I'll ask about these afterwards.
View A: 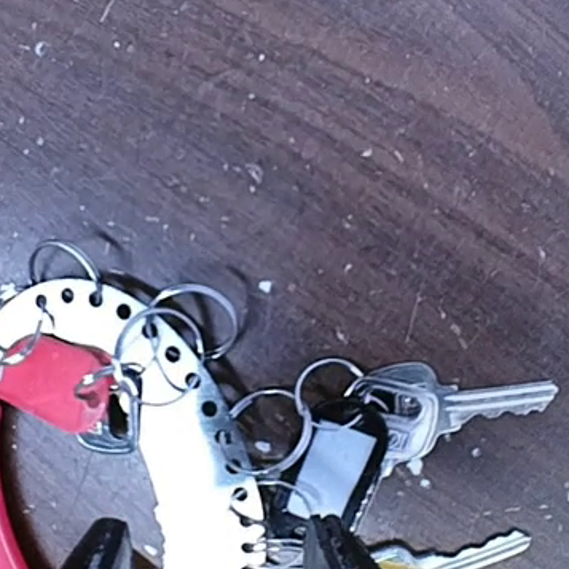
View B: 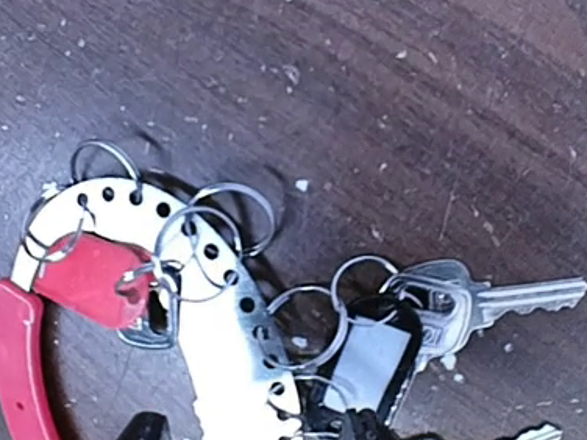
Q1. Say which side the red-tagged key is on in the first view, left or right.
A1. Left

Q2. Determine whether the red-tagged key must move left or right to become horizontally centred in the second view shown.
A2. Right

